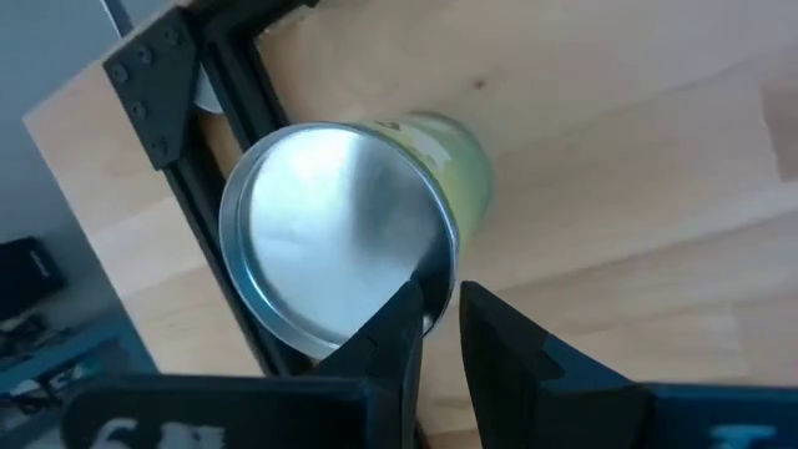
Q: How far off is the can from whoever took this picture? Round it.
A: ~4 inches
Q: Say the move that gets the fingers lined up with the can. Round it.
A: 1 inch left, 1 inch up
